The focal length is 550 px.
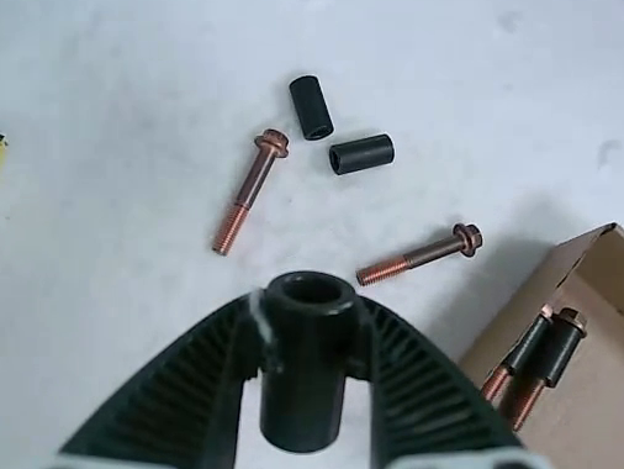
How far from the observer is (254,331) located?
119 millimetres

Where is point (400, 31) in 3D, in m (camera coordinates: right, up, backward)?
(0.058, 0.133, -0.360)

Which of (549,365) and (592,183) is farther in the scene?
(592,183)

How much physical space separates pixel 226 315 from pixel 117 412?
3.4 centimetres

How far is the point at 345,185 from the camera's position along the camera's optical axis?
0.323 meters

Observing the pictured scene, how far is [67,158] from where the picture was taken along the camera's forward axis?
296 millimetres

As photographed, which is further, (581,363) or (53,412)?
(581,363)

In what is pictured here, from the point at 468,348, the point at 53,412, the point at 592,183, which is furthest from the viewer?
the point at 592,183

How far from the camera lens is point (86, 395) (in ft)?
0.890

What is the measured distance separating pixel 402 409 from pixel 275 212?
8.87 inches

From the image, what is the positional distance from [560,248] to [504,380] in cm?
8.2

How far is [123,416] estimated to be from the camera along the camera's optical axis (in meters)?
0.090

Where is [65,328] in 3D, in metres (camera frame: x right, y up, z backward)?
(-0.120, -0.046, -0.277)

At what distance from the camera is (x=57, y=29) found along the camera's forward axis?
0.312m

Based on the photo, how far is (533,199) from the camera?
0.349 metres

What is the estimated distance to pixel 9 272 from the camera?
27.8 centimetres

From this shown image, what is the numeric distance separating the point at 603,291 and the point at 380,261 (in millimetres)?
140

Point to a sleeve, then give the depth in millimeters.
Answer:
(301, 385), 122 millimeters
